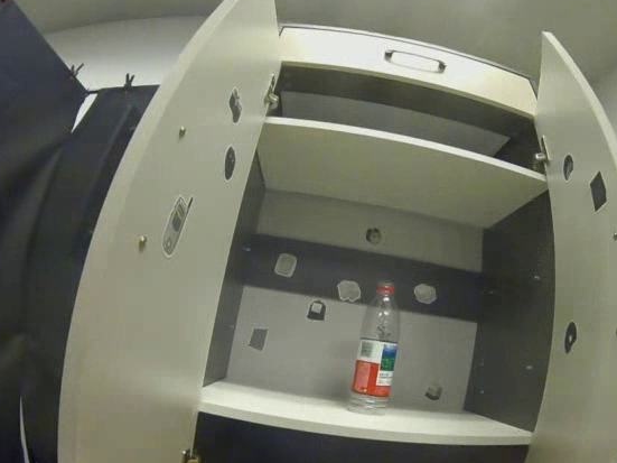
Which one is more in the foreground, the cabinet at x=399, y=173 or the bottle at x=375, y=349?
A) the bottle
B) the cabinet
A) the bottle
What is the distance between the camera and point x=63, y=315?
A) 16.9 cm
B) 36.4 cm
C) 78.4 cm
C) 78.4 cm
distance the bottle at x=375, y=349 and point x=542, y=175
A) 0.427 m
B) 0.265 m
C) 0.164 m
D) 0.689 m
A) 0.427 m
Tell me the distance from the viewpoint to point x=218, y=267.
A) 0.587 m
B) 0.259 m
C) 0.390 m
C) 0.390 m
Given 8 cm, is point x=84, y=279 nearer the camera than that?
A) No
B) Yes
A) No
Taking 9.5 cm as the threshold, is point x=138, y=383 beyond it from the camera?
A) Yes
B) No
A) Yes
